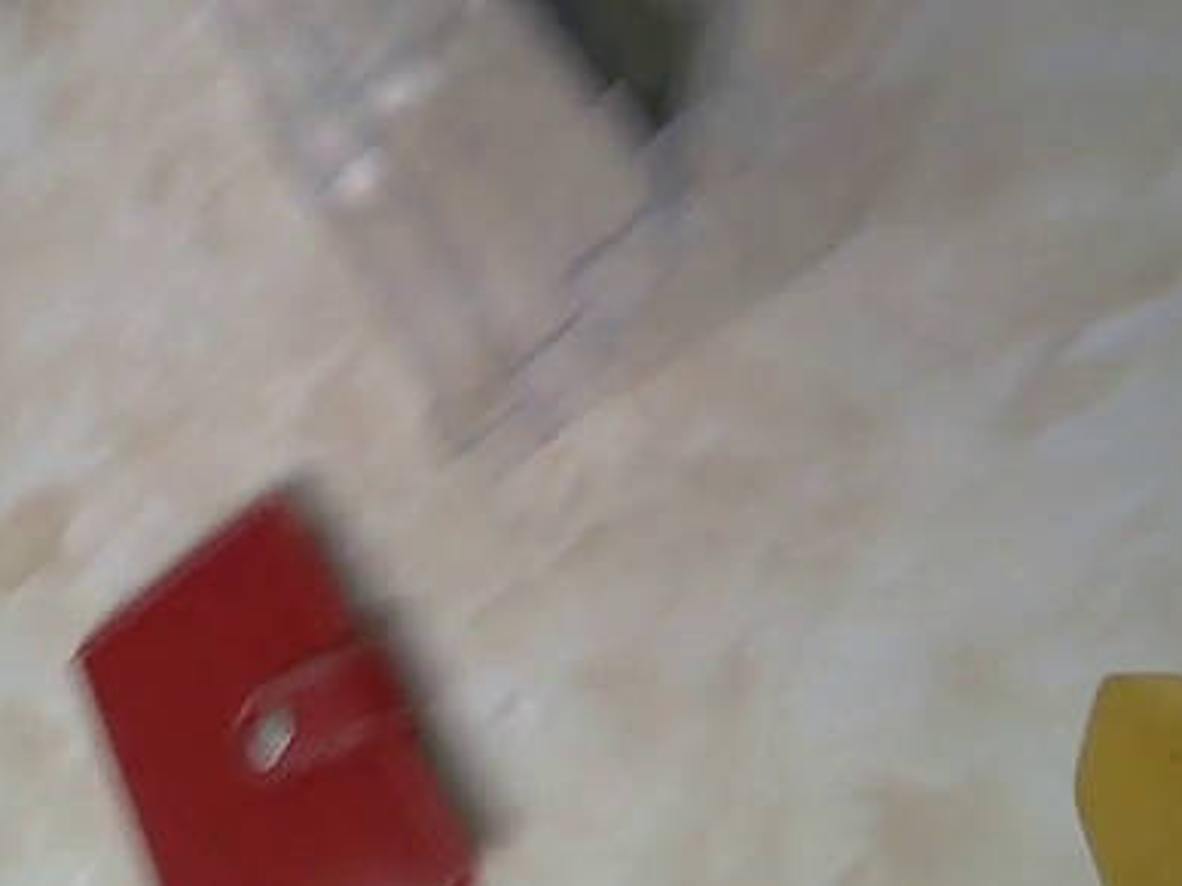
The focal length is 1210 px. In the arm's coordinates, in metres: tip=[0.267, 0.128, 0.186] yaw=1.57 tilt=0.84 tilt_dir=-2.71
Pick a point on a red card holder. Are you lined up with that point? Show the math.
Red card holder: at (297, 826)
Where the gripper would land if it went straight down: (853, 676)
Offset right in the picture: about -0.122 m
Offset up in the picture: about -0.033 m
Picture right, in the arm's axes = (cos(yaw), sin(yaw)) = (cos(1.57), sin(1.57)) = (0.001, 1.000)
Picture up, in the arm's axes = (-sin(yaw), cos(yaw)) = (-1.000, 0.001)
Move = offset right * picture right + offset up * picture up = -0.122 * (0.001, 1.000) + (-0.033) * (-1.000, 0.001) = (0.033, -0.122) m
Goal = tip + move = (0.267, 0.128) + (0.033, -0.122) = (0.300, 0.006) m
Length of the move = sqrt(0.033^2 + (-0.122)^2) = 0.126 m
Lined up (within 0.02 m)? 0.126 >= 0.02, so no
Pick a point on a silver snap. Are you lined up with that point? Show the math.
Silver snap: at (273, 734)
Where the gripper would land if it went straight down: (853, 676)
Offset right in the picture: about -0.129 m
Offset up in the picture: about -0.013 m
Picture right, in the arm's axes = (cos(yaw), sin(yaw)) = (cos(1.57), sin(1.57)) = (0.001, 1.000)
Picture up, in the arm's axes = (-sin(yaw), cos(yaw)) = (-1.000, 0.001)
Move = offset right * picture right + offset up * picture up = -0.129 * (0.001, 1.000) + (-0.013) * (-1.000, 0.001) = (0.013, -0.129) m
Goal = tip + move = (0.267, 0.128) + (0.013, -0.129) = (0.280, -0.001) m
Length of the move = sqrt(0.013^2 + (-0.129)^2) = 0.130 m
Lined up (within 0.02 m)? 0.130 >= 0.02, so no
